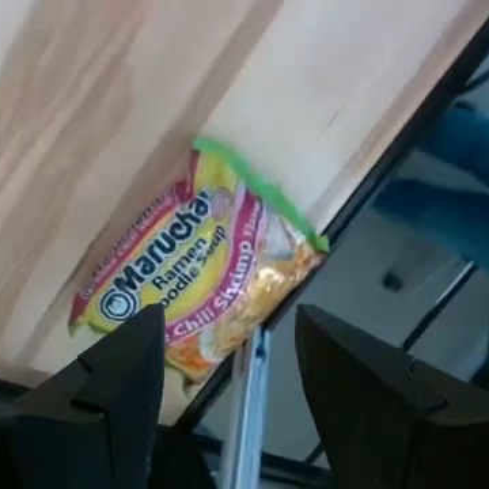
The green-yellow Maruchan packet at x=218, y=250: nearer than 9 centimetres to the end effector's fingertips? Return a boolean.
False
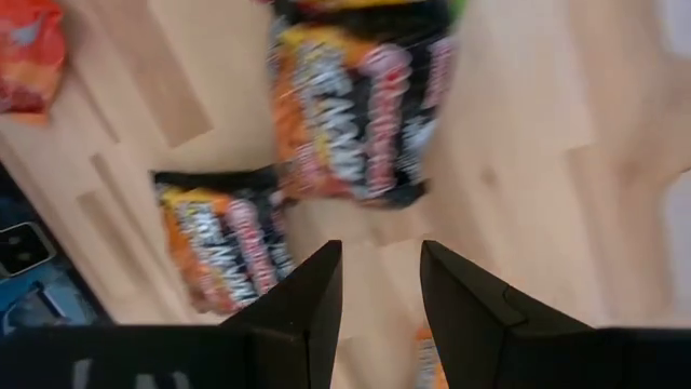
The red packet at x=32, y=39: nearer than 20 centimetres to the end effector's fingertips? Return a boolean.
False
